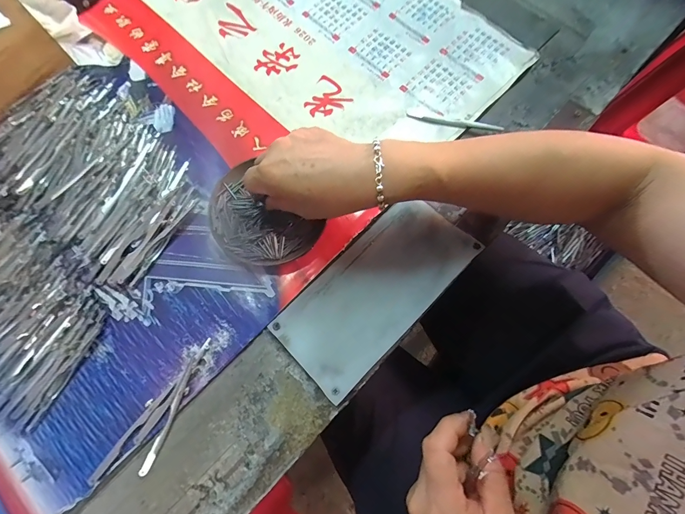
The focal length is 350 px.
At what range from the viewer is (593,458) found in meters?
0.250

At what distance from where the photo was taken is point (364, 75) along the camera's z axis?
0.414 meters

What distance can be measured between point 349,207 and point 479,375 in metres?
0.351

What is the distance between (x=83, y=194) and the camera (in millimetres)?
355

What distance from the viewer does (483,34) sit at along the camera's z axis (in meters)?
0.431

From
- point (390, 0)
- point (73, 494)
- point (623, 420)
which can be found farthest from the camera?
point (390, 0)

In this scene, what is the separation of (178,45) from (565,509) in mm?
592

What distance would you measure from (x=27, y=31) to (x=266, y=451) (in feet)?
1.603

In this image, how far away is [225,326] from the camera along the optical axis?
333 millimetres

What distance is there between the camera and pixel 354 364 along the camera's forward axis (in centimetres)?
31.5

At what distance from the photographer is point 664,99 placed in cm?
66.3

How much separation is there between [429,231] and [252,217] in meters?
0.176

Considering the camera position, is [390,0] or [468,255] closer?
[468,255]

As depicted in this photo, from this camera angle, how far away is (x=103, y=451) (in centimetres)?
30.6

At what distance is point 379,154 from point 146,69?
0.337 meters

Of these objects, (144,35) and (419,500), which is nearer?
(419,500)

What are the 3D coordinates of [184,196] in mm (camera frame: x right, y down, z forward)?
(-166, -64, 367)

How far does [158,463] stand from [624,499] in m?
0.353

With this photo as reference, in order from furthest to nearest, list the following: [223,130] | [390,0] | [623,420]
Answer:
[390,0] → [223,130] → [623,420]

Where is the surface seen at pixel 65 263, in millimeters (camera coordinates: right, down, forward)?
(-275, 6, 347)

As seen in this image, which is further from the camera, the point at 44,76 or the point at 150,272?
the point at 44,76

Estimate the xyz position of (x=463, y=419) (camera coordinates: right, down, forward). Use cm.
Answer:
(8.9, 11.9, 25.6)

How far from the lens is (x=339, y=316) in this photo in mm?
328
